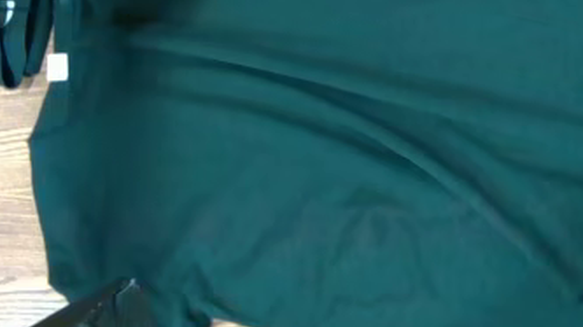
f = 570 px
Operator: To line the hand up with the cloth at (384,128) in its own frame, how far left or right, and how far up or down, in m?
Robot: 0.004 m to the right, then 0.145 m down
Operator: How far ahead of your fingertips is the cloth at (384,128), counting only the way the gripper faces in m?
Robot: 0.350 m
